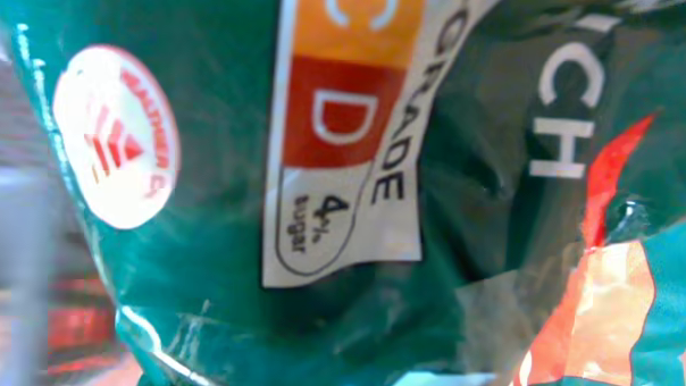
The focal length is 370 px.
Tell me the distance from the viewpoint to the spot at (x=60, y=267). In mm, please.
396
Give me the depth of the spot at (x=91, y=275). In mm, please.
399
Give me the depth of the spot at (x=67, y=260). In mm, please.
400
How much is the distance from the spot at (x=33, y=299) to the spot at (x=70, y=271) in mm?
41
